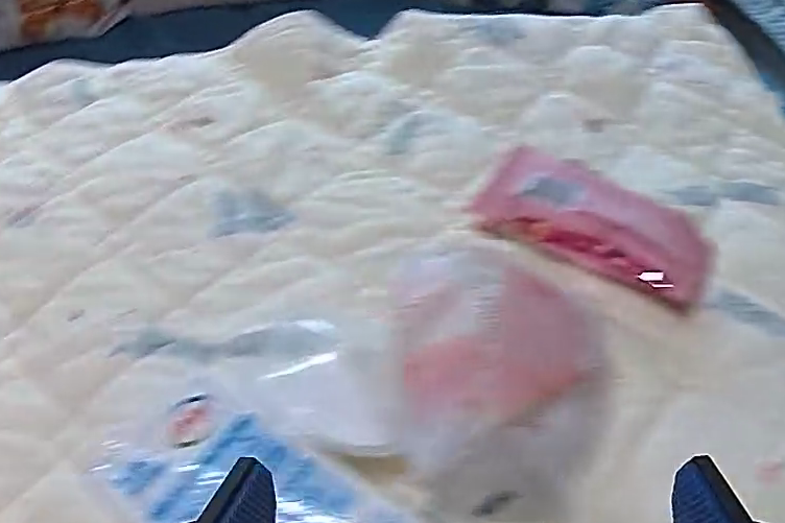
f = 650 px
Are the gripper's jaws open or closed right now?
The gripper is open, with its two tips held well apart.
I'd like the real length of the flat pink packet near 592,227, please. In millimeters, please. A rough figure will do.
127
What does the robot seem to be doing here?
It seems to be getting ready to pick up packets lying on a quilted cloth.
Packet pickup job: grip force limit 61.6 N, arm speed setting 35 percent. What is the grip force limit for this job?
61.6 N
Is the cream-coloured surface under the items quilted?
Yes, it has a puffy, quilted texture.
